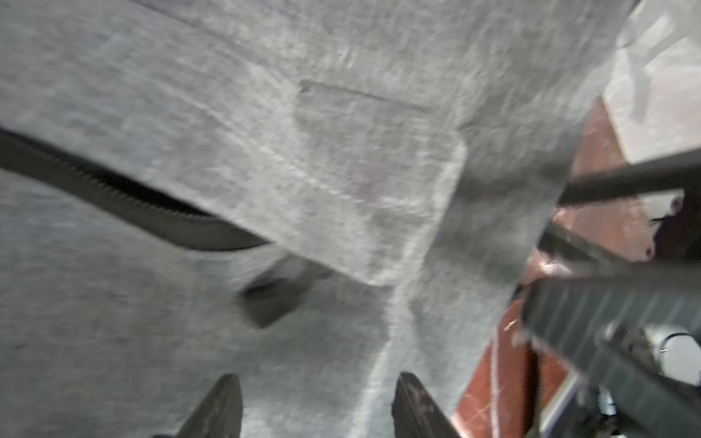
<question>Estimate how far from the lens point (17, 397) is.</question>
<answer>3.3 inches.</answer>
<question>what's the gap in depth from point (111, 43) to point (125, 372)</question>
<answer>1.0 inches.</answer>
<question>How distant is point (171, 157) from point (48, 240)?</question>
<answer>1.8 inches.</answer>
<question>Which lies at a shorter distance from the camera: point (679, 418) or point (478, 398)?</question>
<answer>Point (679, 418).</answer>
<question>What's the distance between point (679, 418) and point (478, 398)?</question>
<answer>9.1 inches.</answer>
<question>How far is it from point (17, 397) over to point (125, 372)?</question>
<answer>1.1 inches.</answer>
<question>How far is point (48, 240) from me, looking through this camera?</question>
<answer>3.3 inches.</answer>
